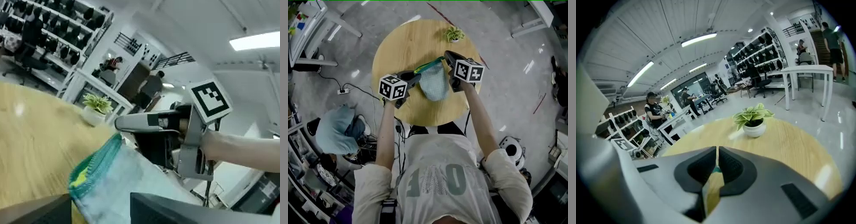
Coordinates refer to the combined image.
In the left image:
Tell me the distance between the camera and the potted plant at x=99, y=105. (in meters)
Estimated at 0.30 meters.
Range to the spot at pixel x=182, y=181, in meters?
Maybe 2.88 meters.
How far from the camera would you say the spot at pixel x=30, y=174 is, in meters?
It's 0.09 meters away.
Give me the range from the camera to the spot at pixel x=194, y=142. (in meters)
The spot at pixel x=194, y=142 sits about 0.20 meters away.
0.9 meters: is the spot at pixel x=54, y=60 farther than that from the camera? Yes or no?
yes
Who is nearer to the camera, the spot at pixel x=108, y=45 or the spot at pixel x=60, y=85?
It's the spot at pixel x=60, y=85.
